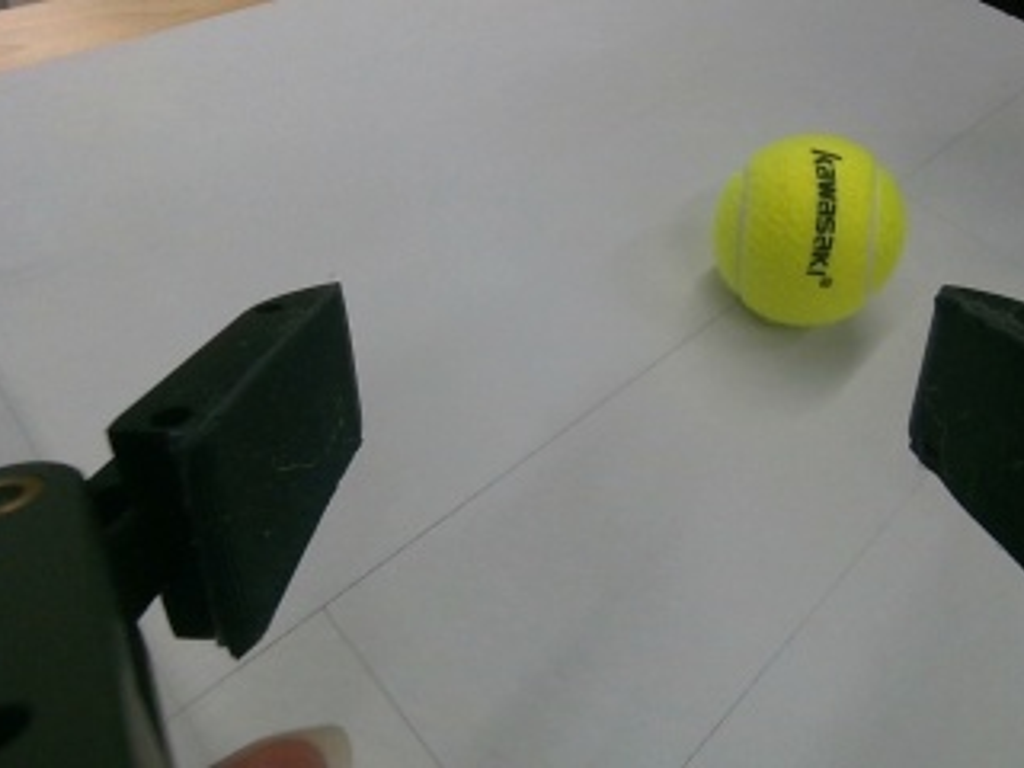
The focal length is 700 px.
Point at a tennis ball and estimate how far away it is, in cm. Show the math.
Pixel: (808, 228)
Edges: (715, 230), (904, 230)
Span in pixels = 904 - 715 = 189 px
True span ≈ 6.2 cm
Depth = focal length * true span / span in pixels = 700 * 6.2 / 189 = 23.0 cm
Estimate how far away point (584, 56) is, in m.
0.369
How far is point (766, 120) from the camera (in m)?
0.355
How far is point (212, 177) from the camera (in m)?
0.274
